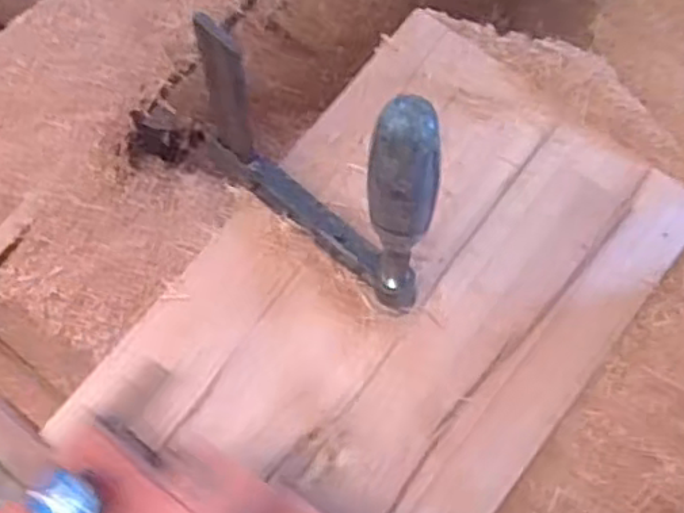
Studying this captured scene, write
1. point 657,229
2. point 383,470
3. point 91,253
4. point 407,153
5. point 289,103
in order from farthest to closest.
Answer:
point 289,103, point 91,253, point 657,229, point 383,470, point 407,153

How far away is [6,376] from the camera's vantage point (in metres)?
1.40

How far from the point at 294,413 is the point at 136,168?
1.080 ft

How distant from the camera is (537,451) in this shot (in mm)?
505

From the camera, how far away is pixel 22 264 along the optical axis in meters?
0.69

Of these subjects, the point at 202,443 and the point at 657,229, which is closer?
the point at 202,443

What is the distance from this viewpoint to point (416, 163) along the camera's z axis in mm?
332

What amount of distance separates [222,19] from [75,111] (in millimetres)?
162

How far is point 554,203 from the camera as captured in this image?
544 mm

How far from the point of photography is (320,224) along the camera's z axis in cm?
50.7

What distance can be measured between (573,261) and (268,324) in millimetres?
203

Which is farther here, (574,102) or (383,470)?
(574,102)

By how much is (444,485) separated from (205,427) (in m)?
0.15

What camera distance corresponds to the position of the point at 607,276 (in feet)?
1.75

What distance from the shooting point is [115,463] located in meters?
0.44

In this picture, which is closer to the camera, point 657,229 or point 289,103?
point 657,229

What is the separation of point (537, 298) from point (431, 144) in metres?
0.23

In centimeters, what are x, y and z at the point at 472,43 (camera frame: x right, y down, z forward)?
(9.7, -15.8, 59.9)

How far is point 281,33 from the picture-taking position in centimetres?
78.9

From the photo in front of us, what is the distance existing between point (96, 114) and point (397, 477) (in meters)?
0.42

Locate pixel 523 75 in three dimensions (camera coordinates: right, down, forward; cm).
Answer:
(13.1, -13.1, 58.2)

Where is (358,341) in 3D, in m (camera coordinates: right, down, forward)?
(0.010, 0.054, 0.512)

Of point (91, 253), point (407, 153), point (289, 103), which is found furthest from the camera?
point (289, 103)
